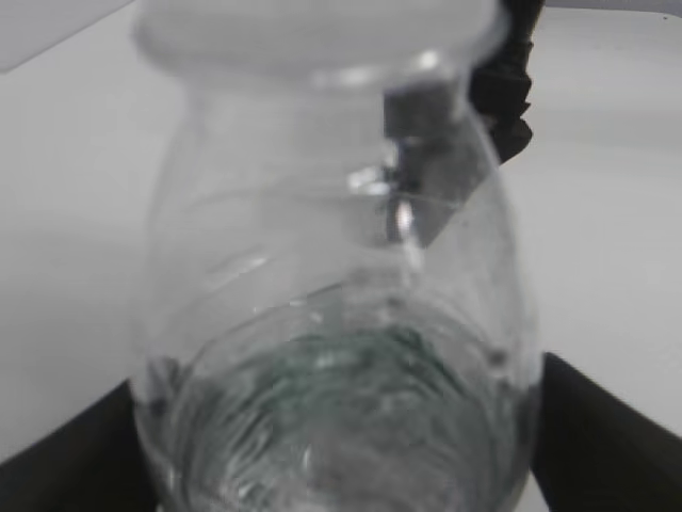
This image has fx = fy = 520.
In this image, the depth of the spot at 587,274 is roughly 21.0 centimeters.
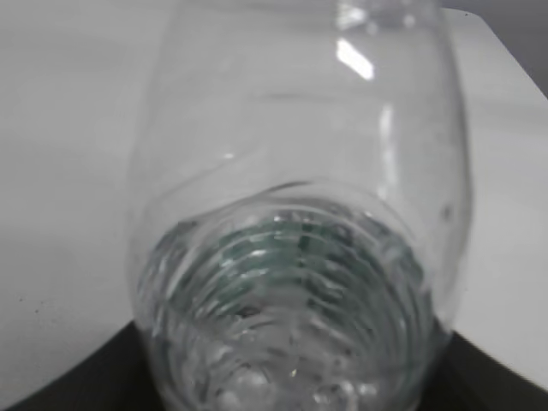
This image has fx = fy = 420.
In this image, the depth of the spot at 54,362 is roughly 13.9 centimeters.
